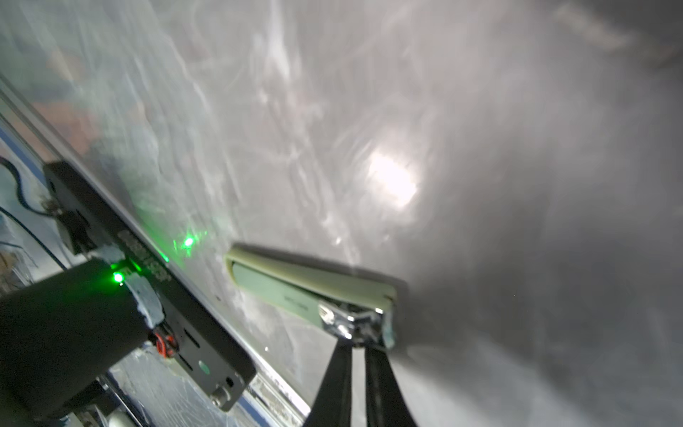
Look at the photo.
- How much depth separates the surface at x=351, y=229 from the surface at x=222, y=208? Tell me briefly.
- Close to 2.5 cm.
- Which of these two is further from the camera: the surface at x=105, y=359, the surface at x=359, y=214? Answer in a sentence.
- The surface at x=105, y=359 is the farther one.
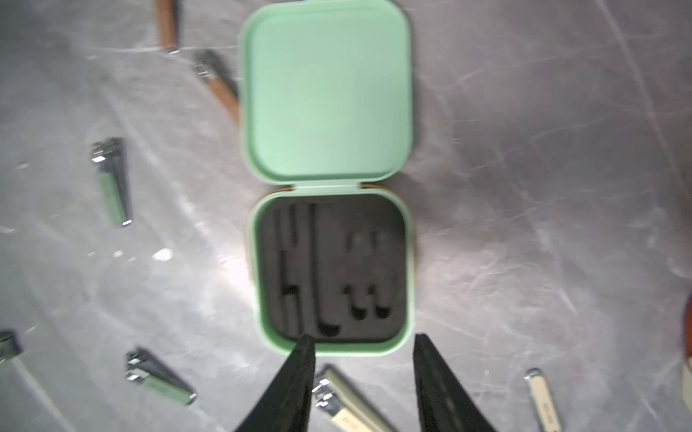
- How much depth separates the mint green case seen at x=330, y=94 from the surface at x=409, y=391? Tell me briefly.
- Close to 2.7 cm.
- Which of these two is further from the camera: the surface at x=143, y=360, the surface at x=403, y=50? Answer in a sentence.
- The surface at x=143, y=360 is the farther one.
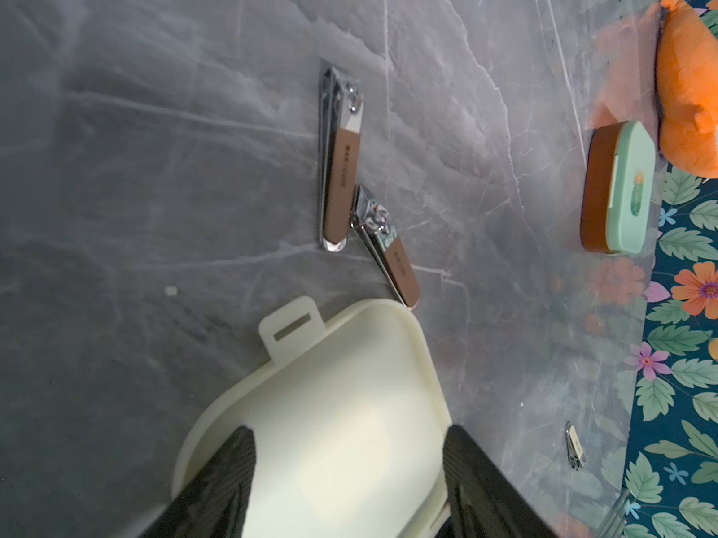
- Which of these two is further from the camera: the cream lid seen at x=334, y=395, the surface at x=107, y=431? Answer in a sentence.
- The cream lid seen at x=334, y=395 is the farther one.
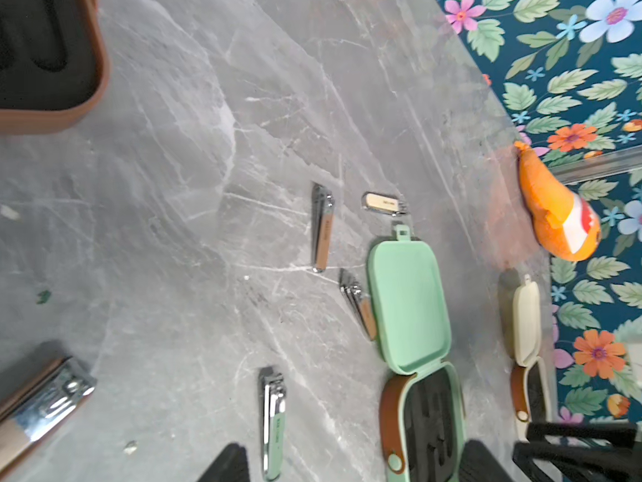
- Which of these two is further from the camera: the surface at x=312, y=194, the clipper seen at x=274, y=410? Answer in a sentence.
- The surface at x=312, y=194 is the farther one.
